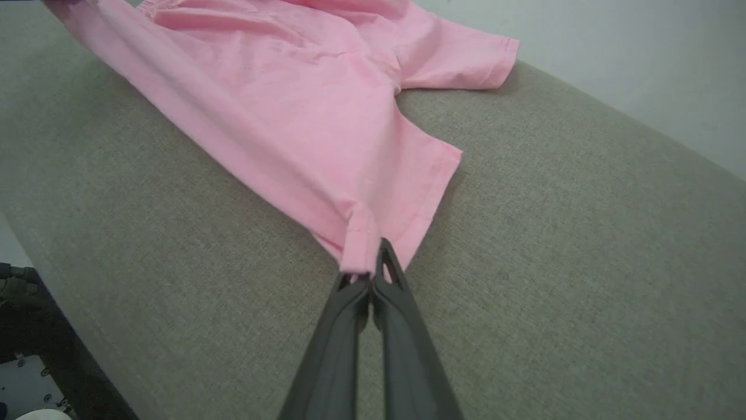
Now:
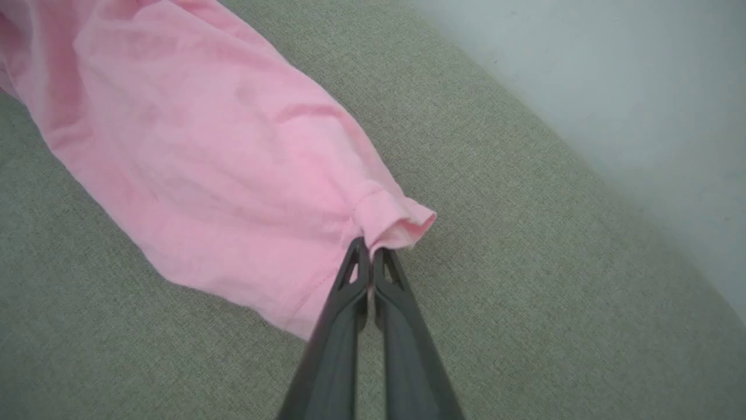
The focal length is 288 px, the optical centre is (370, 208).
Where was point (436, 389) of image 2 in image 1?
on the gripper
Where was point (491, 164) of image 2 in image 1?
[540, 85]
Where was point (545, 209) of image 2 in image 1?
[591, 110]
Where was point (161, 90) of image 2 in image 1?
out of view
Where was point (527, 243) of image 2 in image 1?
[590, 126]
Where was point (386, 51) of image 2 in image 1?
hidden
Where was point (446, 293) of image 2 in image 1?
[548, 150]
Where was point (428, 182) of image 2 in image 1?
[503, 90]
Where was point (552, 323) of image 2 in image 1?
[634, 172]
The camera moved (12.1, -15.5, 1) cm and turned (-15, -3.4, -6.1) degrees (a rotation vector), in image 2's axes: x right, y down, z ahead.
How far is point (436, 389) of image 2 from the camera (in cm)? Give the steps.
Same point in image 1: it moves with the camera, so can't triangulate
Depth by eye: about 5.3 cm
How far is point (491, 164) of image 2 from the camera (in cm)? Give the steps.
Same point in image 1: (540, 85)
Lens distortion: small
Without the rotation = (540, 85) rotated by (15, 3.4, 6.1) degrees = (614, -1)
Parallax in y = -1 - 164 = -165 px
Pixels from centre = -1 - 208 = -209 px
Depth = (focal length * move down - pixels from centre * move ahead) / parallax = (288 * (-15.5) - (-209) * 1) / (-165) = (-4464 - (-209)) / (-165) = -4255 / (-165) = 25.8 cm
